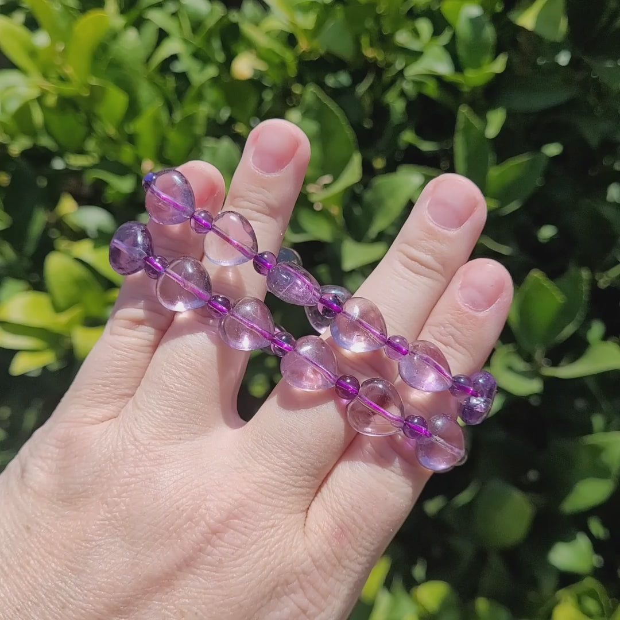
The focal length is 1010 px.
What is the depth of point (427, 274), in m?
0.210
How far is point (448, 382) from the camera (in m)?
0.201
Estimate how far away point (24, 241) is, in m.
0.236
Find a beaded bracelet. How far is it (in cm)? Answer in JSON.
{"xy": [293, 353], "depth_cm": 20.0}
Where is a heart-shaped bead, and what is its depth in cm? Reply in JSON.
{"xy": [376, 409], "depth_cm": 19.9}
